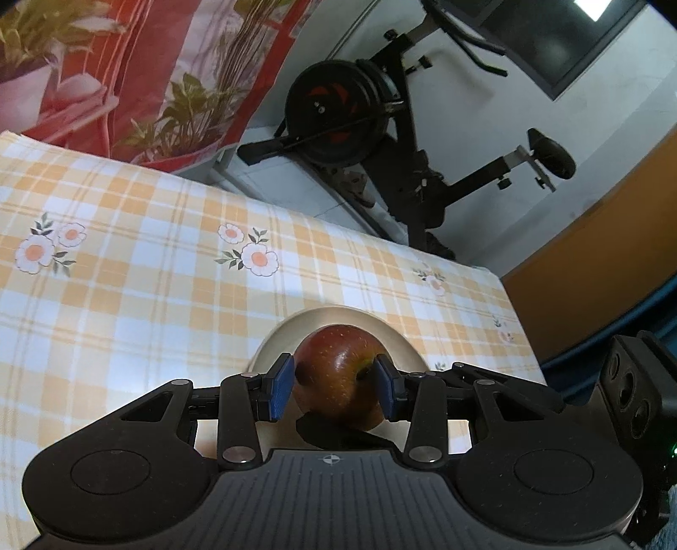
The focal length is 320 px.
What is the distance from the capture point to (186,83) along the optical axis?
48.3cm

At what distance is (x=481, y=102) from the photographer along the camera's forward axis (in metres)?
1.067

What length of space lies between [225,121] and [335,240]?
0.572 metres

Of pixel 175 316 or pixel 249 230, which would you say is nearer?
pixel 175 316

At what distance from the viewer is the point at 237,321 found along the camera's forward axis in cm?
24.9

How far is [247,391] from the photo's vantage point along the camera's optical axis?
0.307 feet

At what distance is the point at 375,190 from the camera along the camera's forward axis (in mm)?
1465

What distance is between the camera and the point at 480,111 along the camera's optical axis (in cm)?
108.9

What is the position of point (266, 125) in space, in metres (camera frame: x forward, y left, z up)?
(1.369, 0.315, 0.777)

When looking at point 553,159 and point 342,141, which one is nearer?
point 553,159

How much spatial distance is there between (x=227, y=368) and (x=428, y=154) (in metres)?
1.354

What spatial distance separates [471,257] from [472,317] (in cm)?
108.4

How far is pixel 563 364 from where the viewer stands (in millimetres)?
793

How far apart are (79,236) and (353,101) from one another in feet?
3.723

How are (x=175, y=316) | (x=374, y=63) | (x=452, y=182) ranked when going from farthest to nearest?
1. (x=452, y=182)
2. (x=374, y=63)
3. (x=175, y=316)

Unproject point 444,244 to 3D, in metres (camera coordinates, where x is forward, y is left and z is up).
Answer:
(1.458, -0.544, 0.204)

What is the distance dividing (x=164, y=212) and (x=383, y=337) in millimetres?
241

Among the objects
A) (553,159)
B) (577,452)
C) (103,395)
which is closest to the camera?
(577,452)

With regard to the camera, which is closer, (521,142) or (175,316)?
(175,316)

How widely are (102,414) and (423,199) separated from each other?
3.857ft

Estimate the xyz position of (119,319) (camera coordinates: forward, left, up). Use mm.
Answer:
(192, 154, -24)

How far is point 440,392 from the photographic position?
0.296ft

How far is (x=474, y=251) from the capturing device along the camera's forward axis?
1402 mm
